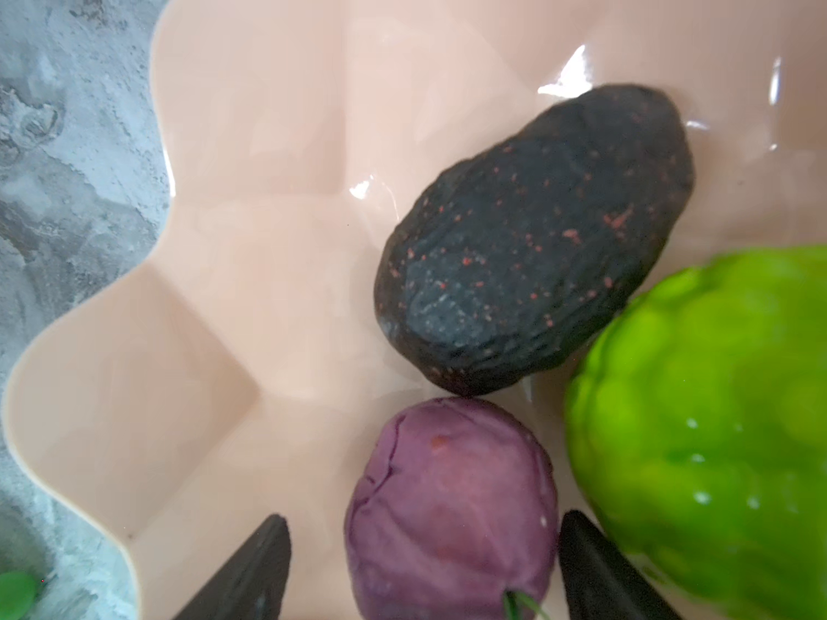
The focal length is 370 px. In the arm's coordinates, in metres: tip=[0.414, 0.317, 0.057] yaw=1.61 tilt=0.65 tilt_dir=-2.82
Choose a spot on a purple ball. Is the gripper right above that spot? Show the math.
Purple ball: at (450, 526)
Where the gripper would land: (416, 533)
Gap right in the picture ≈ 0.011 m
Gap up in the picture ≈ 0.009 m
Picture right, in the arm's axes = (cos(yaw), sin(yaw)) = (cos(1.61), sin(1.61)) = (-0.039, 0.999)
Picture up, in the arm's axes = (-sin(yaw), cos(yaw)) = (-0.999, -0.039)
Move = gap right × picture right + gap up × picture up = 0.011 × (-0.039, 0.999) + 0.009 × (-0.999, -0.039) = (-0.009, 0.011) m
Target = tip + move = (0.414, 0.317) + (-0.009, 0.011) = (0.405, 0.328) m
Length of the move = √((-0.009)² + 0.011²) = 0.014 m
Lined up (within 0.02 m)? 0.014 < 0.02, so yes
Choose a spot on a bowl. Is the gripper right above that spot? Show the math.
Bowl: at (176, 372)
Where the gripper would land: (416, 533)
Gap right in the picture ≈ -0.068 m
Gap up in the picture ≈ 0.039 m
Picture right, in the arm's axes = (cos(yaw), sin(yaw)) = (cos(1.61), sin(1.61)) = (-0.039, 0.999)
Picture up, in the arm's axes = (-sin(yaw), cos(yaw)) = (-0.999, -0.039)
Move = gap right × picture right + gap up × picture up = -0.068 × (-0.039, 0.999) + 0.039 × (-0.999, -0.039) = (-0.036, -0.069) m
Target = tip + move = (0.414, 0.317) + (-0.036, -0.069) = (0.378, 0.248) m
Length of the move = √((-0.036)² + (-0.069)²) = 0.078 m
Lined up (within 0.02 m)? 0.078 ≥ 0.02, so no
